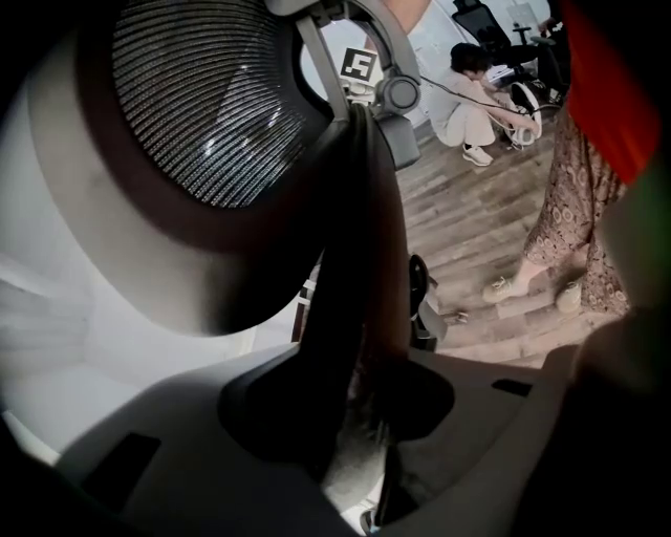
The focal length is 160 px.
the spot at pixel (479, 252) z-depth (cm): 72.6
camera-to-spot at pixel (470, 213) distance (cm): 82.8
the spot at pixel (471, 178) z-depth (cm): 87.3
